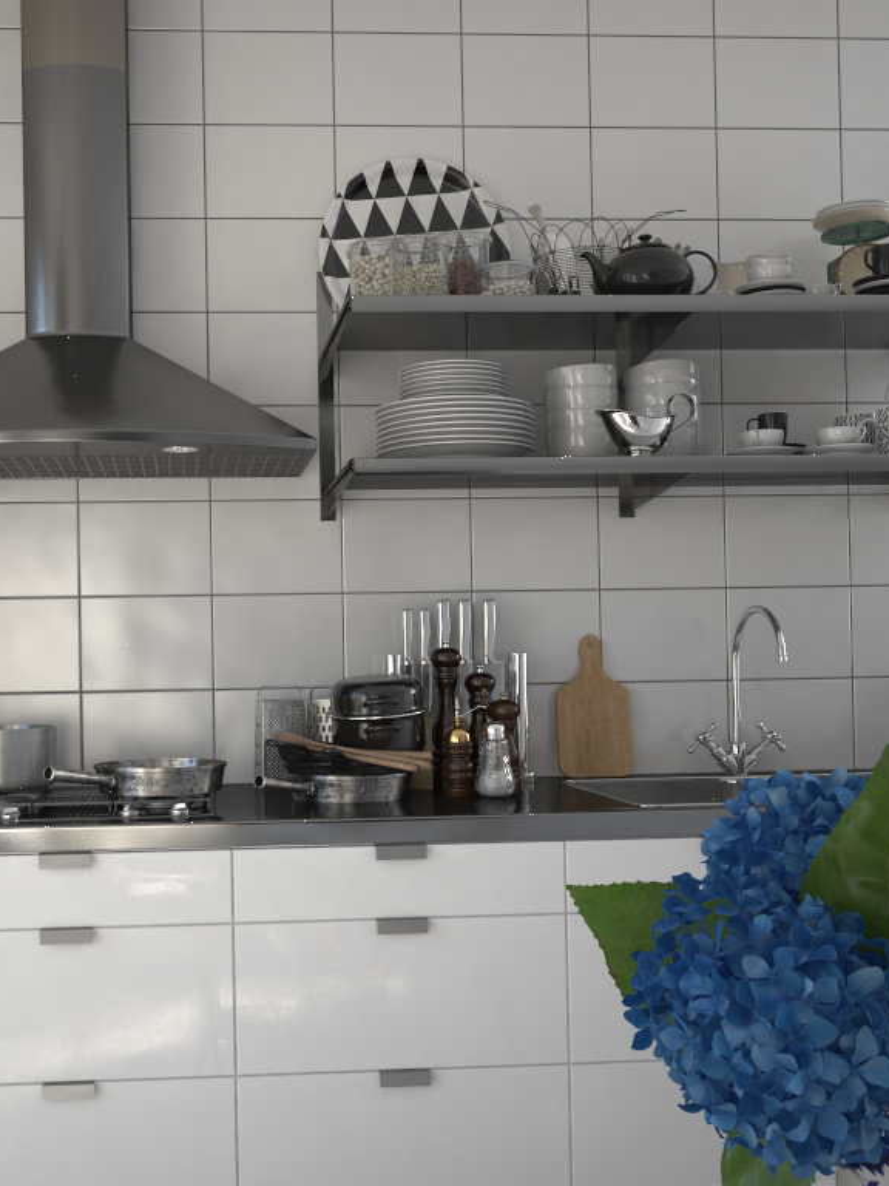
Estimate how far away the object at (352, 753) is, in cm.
238.6
